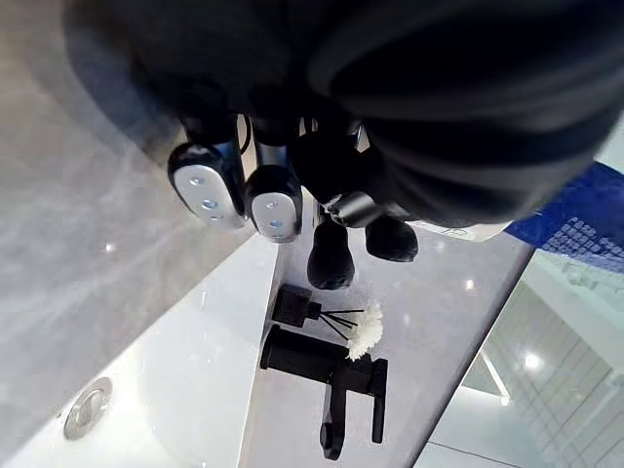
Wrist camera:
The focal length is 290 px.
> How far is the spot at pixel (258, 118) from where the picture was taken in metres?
0.080
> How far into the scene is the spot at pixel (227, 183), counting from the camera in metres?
0.092
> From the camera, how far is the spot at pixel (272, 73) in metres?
0.063
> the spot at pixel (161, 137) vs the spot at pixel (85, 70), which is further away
spot at pixel (161, 137)
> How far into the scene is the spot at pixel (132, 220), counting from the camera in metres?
0.095
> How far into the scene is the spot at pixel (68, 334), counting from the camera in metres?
0.082
